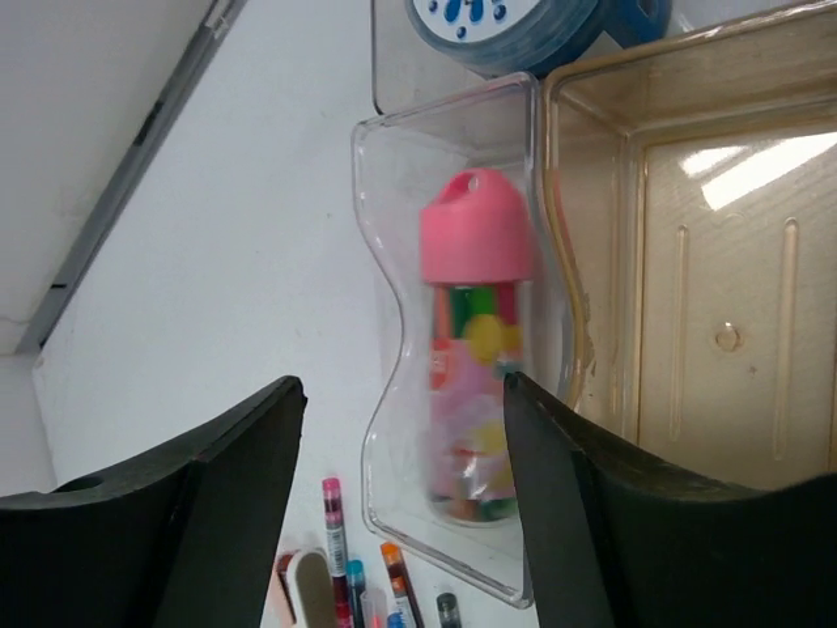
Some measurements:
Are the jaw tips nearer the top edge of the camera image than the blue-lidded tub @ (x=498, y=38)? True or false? False.
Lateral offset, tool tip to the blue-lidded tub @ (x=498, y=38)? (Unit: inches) Right 1.1 inches.
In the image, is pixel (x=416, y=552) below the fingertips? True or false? True.
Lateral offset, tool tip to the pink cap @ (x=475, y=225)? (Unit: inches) Right 1.0 inches.
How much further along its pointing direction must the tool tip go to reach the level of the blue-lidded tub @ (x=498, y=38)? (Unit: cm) 7.2 centimeters.
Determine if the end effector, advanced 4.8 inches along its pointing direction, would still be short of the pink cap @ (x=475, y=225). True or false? False.
